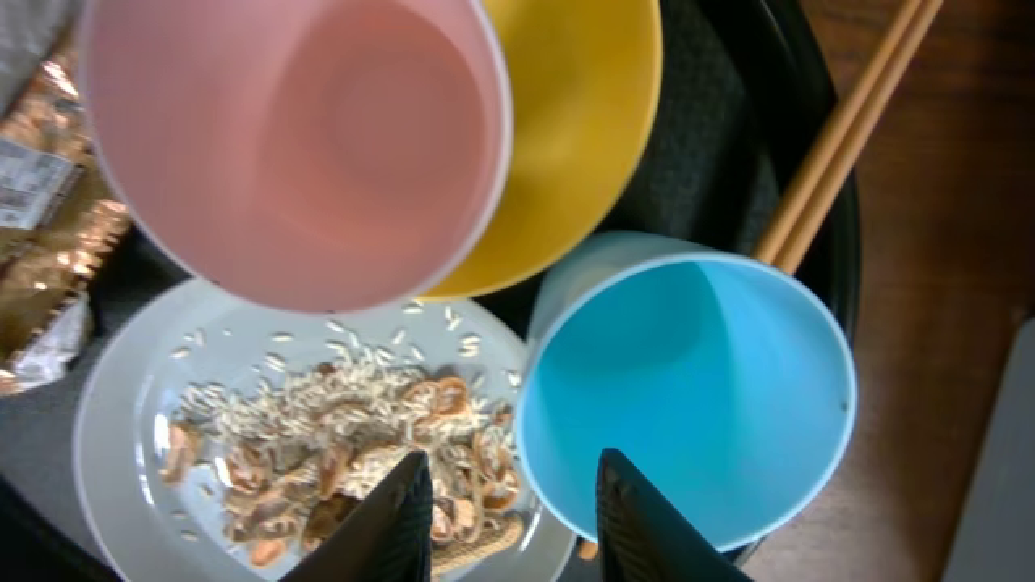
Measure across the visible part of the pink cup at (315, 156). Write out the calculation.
True size ≈ 7.5 cm
Edge pixels: (102, 156), (508, 156)
Size in pixels = 508 − 102 = 406 px
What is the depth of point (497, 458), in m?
0.207
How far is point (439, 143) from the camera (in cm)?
17.0
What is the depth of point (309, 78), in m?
0.150
